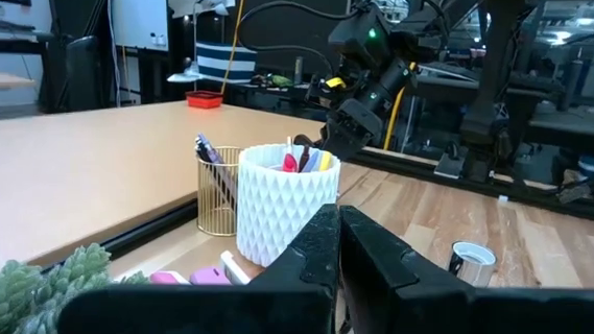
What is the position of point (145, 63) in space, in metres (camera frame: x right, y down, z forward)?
(-2.289, -1.572, 5.098)

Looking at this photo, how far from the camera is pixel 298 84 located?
8.953 feet

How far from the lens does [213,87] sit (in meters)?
2.76

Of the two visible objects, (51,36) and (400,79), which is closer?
(400,79)

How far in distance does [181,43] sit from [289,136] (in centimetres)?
464.3

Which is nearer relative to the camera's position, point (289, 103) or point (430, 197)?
point (430, 197)

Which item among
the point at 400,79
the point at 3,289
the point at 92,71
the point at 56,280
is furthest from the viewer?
the point at 92,71

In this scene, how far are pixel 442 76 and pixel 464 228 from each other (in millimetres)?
768

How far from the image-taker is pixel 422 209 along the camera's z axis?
1.932ft

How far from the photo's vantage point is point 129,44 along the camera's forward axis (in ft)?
16.79

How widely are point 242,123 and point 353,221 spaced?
107.7 cm

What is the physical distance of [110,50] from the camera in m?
5.16

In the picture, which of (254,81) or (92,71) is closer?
(92,71)

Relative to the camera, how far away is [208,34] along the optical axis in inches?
191.26

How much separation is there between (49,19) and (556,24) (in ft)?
13.84

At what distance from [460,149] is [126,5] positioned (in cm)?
559.7

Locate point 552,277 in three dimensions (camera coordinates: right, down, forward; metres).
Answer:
(0.326, 0.140, 0.420)

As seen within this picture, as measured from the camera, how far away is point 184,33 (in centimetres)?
498.1

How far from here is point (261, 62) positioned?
3025mm

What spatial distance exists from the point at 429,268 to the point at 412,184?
0.68 meters

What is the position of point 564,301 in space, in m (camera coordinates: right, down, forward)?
(0.027, 0.014, 0.034)

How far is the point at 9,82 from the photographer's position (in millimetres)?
1659

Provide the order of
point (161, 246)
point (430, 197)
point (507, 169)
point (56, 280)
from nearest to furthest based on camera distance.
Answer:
1. point (56, 280)
2. point (161, 246)
3. point (430, 197)
4. point (507, 169)
